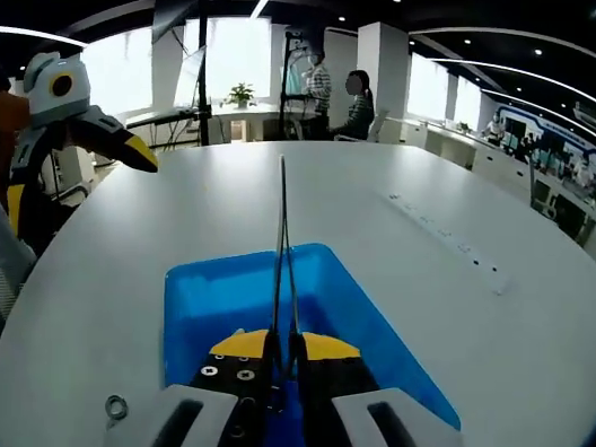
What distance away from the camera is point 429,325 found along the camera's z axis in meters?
0.175

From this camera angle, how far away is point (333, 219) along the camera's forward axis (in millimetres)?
329

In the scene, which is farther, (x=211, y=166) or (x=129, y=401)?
(x=211, y=166)

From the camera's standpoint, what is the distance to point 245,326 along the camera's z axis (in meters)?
0.169

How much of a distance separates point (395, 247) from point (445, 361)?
160 mm

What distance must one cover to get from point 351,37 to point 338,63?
725mm

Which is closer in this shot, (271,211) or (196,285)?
(196,285)

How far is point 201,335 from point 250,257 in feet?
0.240

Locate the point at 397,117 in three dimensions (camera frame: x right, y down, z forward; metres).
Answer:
(1.887, -1.970, 3.885)

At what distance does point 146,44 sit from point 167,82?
95.2cm

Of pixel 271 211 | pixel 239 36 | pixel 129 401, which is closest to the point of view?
pixel 129 401

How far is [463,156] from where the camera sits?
8.522ft

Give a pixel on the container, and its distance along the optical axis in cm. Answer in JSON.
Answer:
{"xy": [212, 300], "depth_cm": 16.6}

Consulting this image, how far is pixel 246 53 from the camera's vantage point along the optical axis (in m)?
3.349

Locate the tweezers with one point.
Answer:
[282, 233]

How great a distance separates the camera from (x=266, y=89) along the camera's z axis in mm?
3790

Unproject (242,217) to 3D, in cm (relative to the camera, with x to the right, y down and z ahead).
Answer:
(-7.6, -0.9, 31.8)

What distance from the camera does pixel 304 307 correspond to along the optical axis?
0.625 feet

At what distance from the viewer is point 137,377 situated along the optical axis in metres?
0.114
